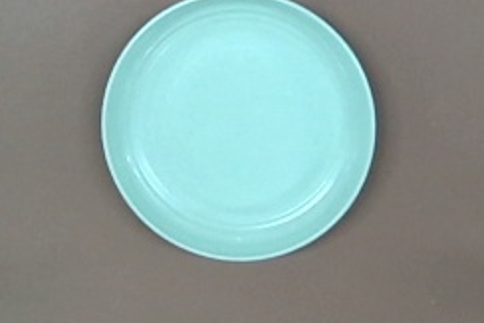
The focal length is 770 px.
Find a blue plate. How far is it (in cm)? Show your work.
Position in the image: (239, 125)
Opposite edges: (104, 112), (373, 139)
Apparent size = √((373 - 104)² + (139 - 112)²) = 270 px
Actual size ≈ 19.5 cm
Depth = focal length × actual size / apparent size = 770 × 19.5 / 270 = 55.6 cm
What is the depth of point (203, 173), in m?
0.579
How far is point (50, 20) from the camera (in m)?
0.571
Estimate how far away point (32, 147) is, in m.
0.588
